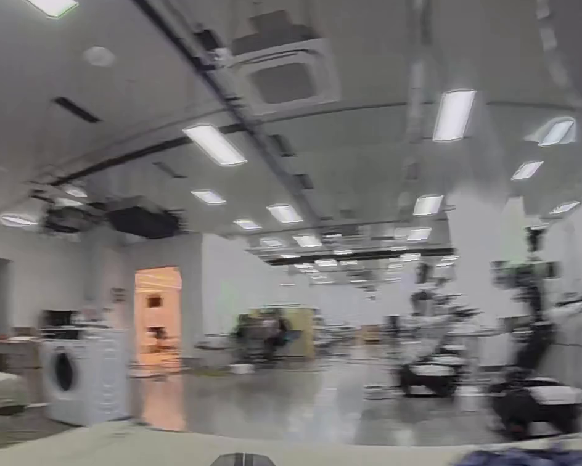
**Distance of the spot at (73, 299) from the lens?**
690 centimetres

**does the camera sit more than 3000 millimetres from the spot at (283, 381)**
Yes

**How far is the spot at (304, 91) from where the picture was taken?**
374 centimetres

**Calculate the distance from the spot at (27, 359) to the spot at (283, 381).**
392 centimetres

